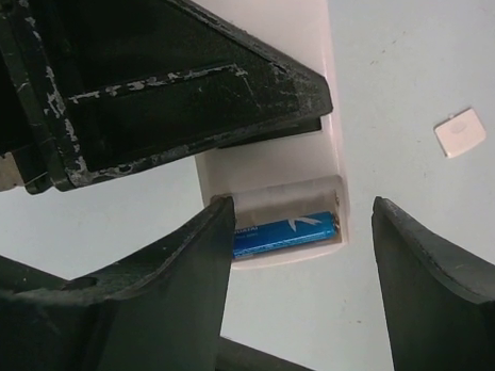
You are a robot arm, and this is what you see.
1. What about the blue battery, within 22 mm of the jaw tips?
yep
